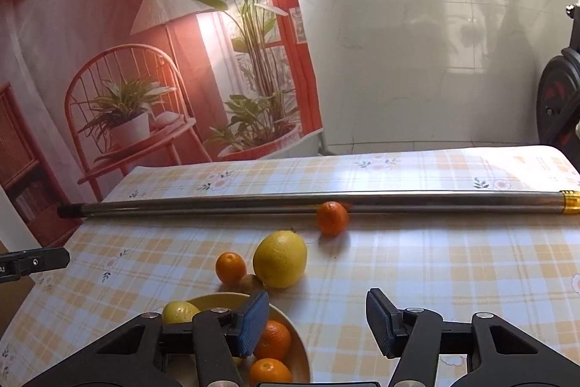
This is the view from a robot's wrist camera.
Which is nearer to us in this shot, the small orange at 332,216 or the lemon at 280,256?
The lemon is the nearer one.
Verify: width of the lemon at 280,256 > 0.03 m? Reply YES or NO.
YES.
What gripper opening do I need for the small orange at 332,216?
About 0.038 m.
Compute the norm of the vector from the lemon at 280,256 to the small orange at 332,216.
Straight line: 0.087 m.
